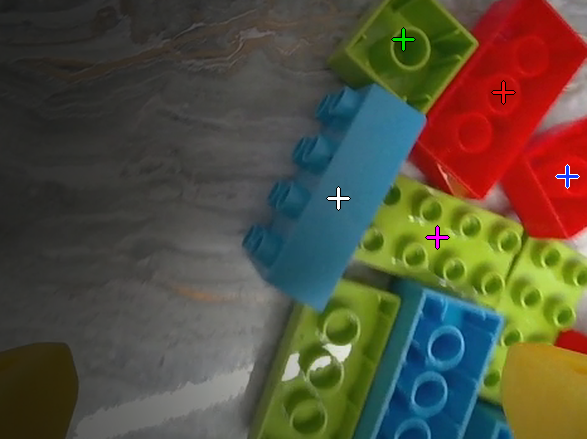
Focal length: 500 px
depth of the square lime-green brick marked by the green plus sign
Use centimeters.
15.3 cm
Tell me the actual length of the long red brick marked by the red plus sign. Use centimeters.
6.7 cm
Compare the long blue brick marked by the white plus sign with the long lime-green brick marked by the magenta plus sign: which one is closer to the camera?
the long blue brick
